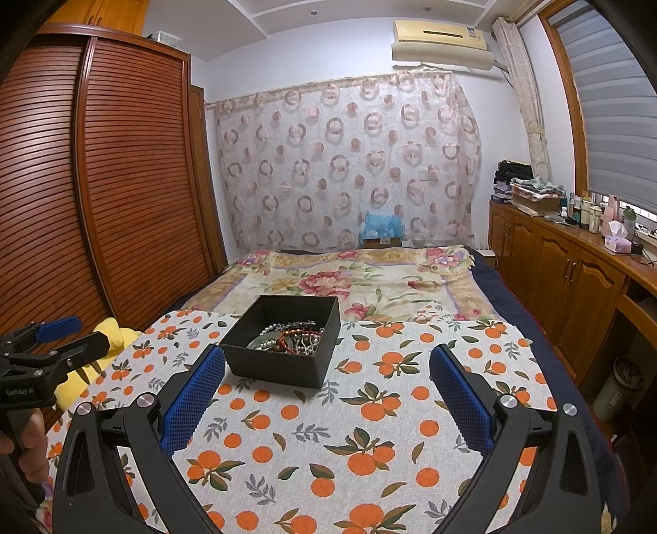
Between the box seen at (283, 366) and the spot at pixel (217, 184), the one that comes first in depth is the box seen at (283, 366).
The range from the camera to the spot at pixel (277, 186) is 211 centimetres.
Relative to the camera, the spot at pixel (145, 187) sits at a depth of 87 centimetres.
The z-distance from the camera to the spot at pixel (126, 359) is 34 centimetres.
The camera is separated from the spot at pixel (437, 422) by 21 centimetres.
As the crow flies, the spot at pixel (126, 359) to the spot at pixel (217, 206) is 212 centimetres.
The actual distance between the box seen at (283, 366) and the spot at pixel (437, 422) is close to 18 centimetres.
